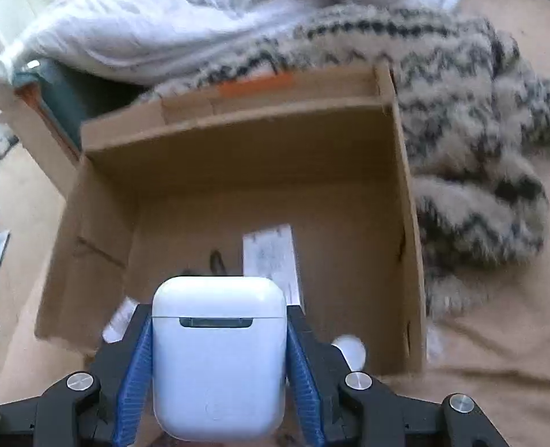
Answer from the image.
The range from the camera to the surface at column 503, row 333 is 23.3 cm.
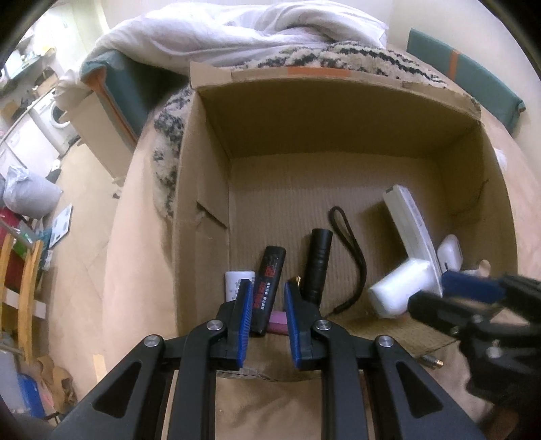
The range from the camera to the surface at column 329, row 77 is 11.4 cm.
